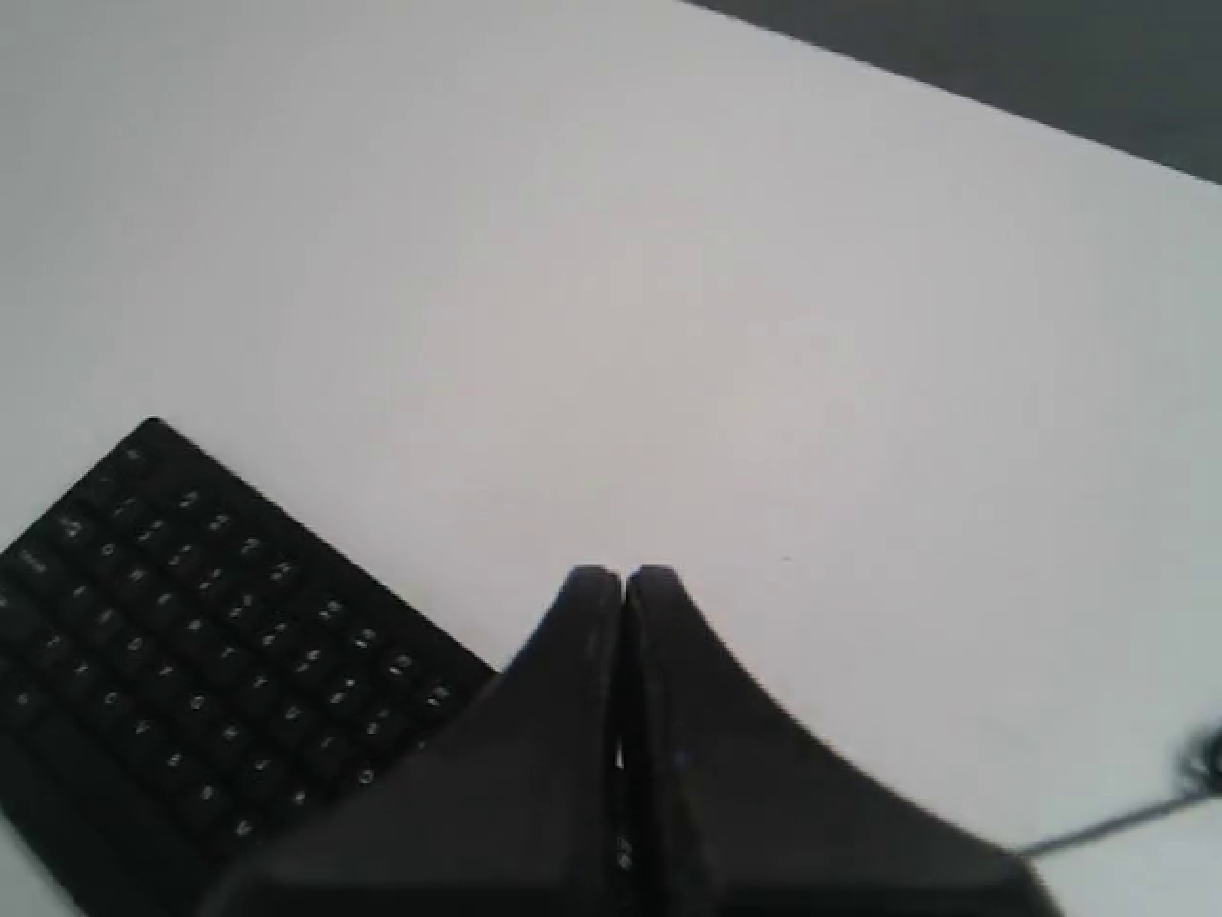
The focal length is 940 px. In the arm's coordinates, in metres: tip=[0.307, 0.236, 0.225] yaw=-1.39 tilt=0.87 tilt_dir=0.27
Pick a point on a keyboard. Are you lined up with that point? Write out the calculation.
Keyboard: at (210, 679)
Where the gripper would land if lowered straight down: (668, 853)
Error right in the picture ≈ -0.172 m
Error up in the picture ≈ 0.061 m
Picture right, in the arm's axes = (cos(yaw), sin(yaw)) = (cos(-1.39), sin(-1.39)) = (0.180, -0.984)
Picture up, in the arm's axes = (-sin(yaw), cos(yaw)) = (0.984, 0.180)
Move = error right * picture right + error up * picture up = -0.172 * (0.180, -0.984) + 0.061 * (0.984, 0.180) = (0.029, 0.180) m
New position = tip + move = (0.307, 0.236) + (0.029, 0.180) = (0.336, 0.416) m
Length of the move = sqrt(0.029^2 + 0.180^2) = 0.182 m
Lined up (within 0.02 m)? 0.182 >= 0.02, so no
